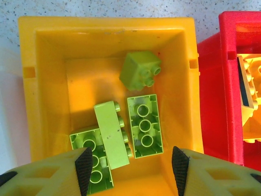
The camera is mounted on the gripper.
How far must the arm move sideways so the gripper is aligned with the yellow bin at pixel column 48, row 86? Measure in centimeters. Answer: 6.0 centimeters left
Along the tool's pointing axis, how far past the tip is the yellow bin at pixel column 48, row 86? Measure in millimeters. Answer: about 36 millimeters
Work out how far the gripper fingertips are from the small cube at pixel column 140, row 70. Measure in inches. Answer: about 3.1 inches
